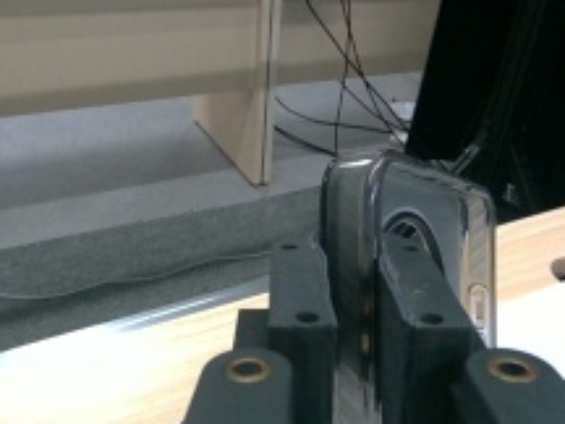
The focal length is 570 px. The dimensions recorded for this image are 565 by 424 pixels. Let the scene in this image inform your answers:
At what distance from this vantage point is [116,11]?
1410 millimetres

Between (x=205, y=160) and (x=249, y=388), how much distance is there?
1.968 metres

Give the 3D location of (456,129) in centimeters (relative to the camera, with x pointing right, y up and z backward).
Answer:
(47.1, 22.2, -153.8)

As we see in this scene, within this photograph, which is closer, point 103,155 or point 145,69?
point 145,69

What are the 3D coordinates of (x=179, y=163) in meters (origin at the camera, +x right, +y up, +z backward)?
(-0.356, 0.165, -1.986)

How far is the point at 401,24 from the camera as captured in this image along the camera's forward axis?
5.688 feet

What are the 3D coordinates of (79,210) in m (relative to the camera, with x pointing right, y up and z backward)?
(-0.600, 0.002, -1.702)

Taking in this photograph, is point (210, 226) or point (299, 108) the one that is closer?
point (210, 226)

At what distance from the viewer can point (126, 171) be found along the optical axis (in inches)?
75.65

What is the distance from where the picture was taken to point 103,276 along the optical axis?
57.28 inches

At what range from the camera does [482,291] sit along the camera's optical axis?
151 millimetres

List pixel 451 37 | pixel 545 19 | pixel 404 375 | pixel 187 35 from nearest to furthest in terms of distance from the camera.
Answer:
pixel 404 375 < pixel 545 19 < pixel 451 37 < pixel 187 35

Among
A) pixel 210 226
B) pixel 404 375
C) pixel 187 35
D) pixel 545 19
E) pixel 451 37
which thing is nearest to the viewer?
pixel 404 375

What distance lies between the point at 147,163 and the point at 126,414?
1716 mm

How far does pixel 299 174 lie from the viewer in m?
1.947

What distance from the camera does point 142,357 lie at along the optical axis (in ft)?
1.187

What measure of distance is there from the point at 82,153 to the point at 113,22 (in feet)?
2.317

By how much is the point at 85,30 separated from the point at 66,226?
1.792 feet

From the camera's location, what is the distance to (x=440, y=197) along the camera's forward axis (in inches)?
5.55

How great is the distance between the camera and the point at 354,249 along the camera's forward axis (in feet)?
0.342

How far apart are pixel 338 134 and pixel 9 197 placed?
1.160m

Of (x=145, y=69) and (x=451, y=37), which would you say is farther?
(x=145, y=69)

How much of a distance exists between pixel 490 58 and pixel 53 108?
3.649 feet
